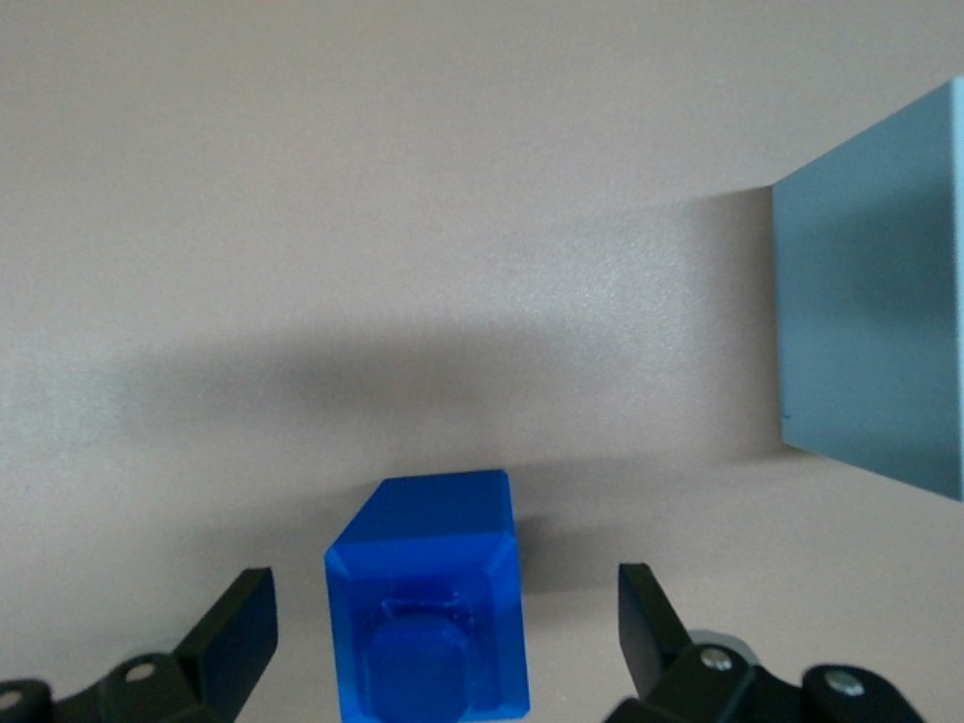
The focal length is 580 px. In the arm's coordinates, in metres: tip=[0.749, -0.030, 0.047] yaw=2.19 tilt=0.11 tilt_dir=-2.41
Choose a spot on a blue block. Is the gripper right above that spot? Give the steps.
Blue block: pixel (424, 565)
Spot straight below the gripper: (452, 561)
Gap right in the image ≈ -0.005 m
Gap up in the image ≈ 0.006 m
Image right, in the arm's axes = (cos(yaw), sin(yaw)) = (cos(2.19), sin(2.19)) = (-0.580, 0.814)
Image up, in the arm's axes = (-sin(yaw), cos(yaw)) = (-0.814, -0.580)
Move = gap right · image right + gap up · image up = -0.005 · (-0.580, 0.814) + 0.006 · (-0.814, -0.580) = (-0.002, -0.008) m
New position = tip + move = (0.749, -0.030) + (-0.002, -0.008) = (0.747, -0.038) m
Length of the move = √((-0.002)² + (-0.008)²) = 0.008 m
Lined up (within 0.02 m)? 0.008 < 0.02, so yes
